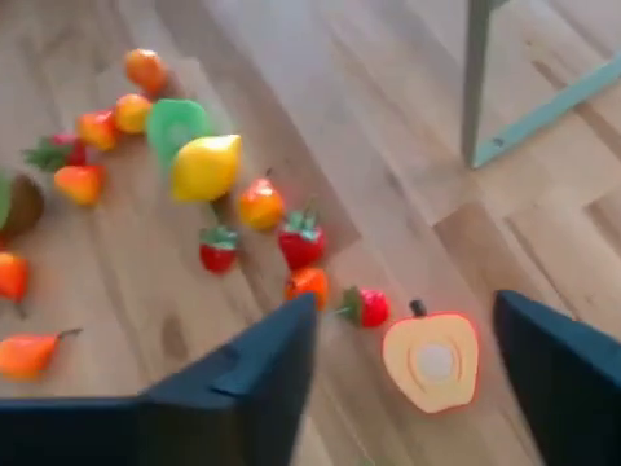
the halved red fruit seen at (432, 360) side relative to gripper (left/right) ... right
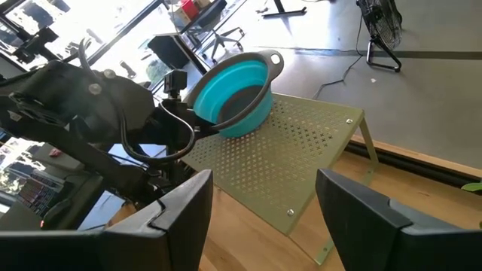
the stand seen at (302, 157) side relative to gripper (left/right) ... right
